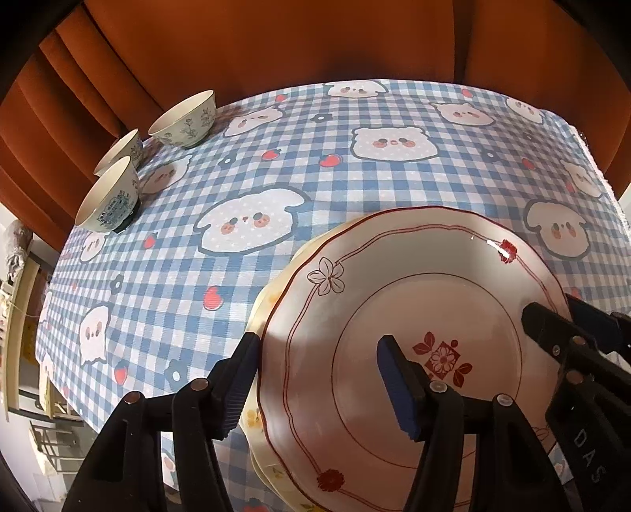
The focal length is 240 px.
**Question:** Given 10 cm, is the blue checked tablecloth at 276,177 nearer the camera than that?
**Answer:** No.

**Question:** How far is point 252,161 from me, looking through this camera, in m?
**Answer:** Around 0.271 m.

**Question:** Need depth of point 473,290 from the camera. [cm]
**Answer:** Around 12.5 cm.

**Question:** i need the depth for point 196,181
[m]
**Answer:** Around 0.280 m.

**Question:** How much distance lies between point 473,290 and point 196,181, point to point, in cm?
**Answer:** Around 32.9 cm.

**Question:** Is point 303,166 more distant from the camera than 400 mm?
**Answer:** No.

